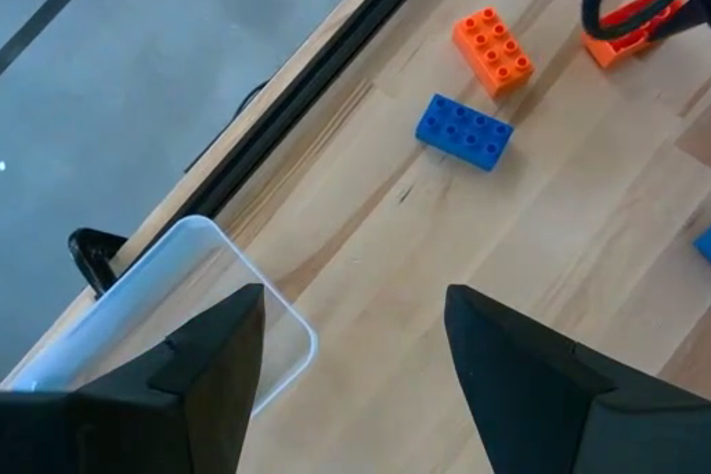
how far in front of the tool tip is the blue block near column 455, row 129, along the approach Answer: Around 0.242 m to go.
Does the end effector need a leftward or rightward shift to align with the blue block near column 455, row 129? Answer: Right.
